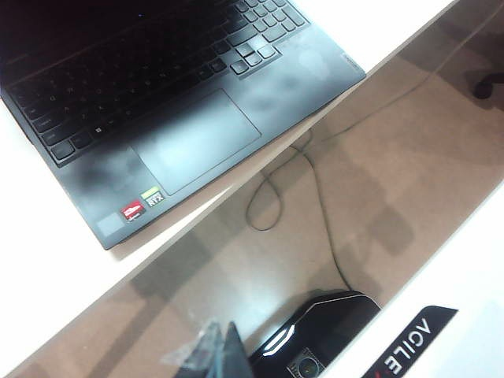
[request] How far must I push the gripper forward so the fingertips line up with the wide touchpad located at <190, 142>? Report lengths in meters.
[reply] 0.293 meters.
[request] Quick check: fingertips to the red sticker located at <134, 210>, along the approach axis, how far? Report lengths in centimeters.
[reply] 22.8 centimeters.
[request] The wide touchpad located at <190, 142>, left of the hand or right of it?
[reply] Left.
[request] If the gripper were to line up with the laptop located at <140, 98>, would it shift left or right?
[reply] Left.
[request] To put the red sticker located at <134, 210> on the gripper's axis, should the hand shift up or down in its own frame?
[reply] Down.
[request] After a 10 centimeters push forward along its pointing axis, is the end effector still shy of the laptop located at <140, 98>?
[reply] Yes.
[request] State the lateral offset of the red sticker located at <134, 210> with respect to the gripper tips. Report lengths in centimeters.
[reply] 11.3 centimeters left.
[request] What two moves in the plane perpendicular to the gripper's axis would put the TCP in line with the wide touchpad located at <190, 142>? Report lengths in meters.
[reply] 0.067 meters left, then 0.061 meters down.
